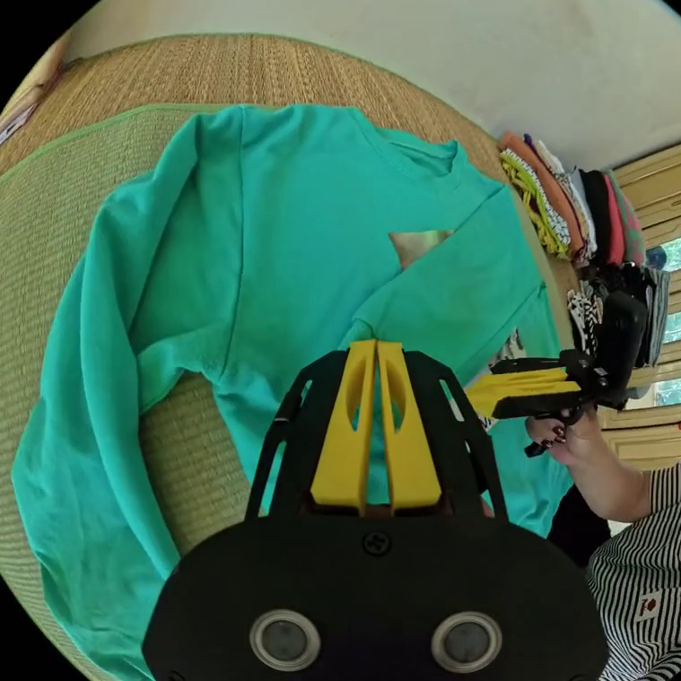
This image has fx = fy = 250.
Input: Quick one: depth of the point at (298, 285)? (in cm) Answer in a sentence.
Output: The point at (298, 285) has a depth from the camera of 20.5cm.
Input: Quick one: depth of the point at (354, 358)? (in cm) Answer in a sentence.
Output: The point at (354, 358) has a depth from the camera of 11.1cm.
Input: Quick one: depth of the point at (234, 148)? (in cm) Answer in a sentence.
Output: The point at (234, 148) has a depth from the camera of 18.5cm.
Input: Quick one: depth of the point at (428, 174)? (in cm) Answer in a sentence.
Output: The point at (428, 174) has a depth from the camera of 29.8cm.
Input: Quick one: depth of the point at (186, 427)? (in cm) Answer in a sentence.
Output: The point at (186, 427) has a depth from the camera of 15.4cm.
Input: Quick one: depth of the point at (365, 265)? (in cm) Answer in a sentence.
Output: The point at (365, 265) has a depth from the camera of 23.8cm.
